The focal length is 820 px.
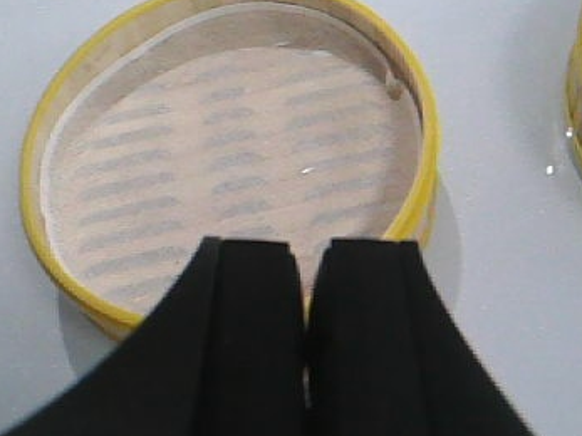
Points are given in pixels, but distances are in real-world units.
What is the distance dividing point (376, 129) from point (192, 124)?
0.360 ft

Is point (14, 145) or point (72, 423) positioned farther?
point (14, 145)

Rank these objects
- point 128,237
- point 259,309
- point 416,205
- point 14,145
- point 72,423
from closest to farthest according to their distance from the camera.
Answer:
point 72,423
point 259,309
point 416,205
point 128,237
point 14,145

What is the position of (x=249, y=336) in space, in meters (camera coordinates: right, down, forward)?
(-0.005, 0.013, 0.095)

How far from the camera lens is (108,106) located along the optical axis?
49.5 centimetres

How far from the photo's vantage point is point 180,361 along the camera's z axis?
0.087m

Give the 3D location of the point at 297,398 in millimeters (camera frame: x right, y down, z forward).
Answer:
(1, 18, 85)

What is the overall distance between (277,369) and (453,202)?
0.388 metres

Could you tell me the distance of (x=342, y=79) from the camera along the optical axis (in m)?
0.480

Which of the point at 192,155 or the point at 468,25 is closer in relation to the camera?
the point at 192,155

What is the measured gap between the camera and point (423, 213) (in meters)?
0.407

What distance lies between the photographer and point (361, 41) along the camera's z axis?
0.473 meters

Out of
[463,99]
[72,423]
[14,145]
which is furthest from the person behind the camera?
[14,145]

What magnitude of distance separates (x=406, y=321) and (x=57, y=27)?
518mm

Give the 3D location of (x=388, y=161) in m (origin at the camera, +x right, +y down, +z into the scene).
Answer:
(0.053, -0.031, 0.449)

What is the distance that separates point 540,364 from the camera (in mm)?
417

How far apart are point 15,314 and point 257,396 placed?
41.7 cm

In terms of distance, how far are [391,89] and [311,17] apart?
0.068 m

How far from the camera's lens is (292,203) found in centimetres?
45.2

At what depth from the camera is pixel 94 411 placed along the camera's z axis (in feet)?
0.258

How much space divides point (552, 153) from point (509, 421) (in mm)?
409

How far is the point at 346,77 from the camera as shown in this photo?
1.575 feet

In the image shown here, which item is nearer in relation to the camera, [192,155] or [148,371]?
[148,371]
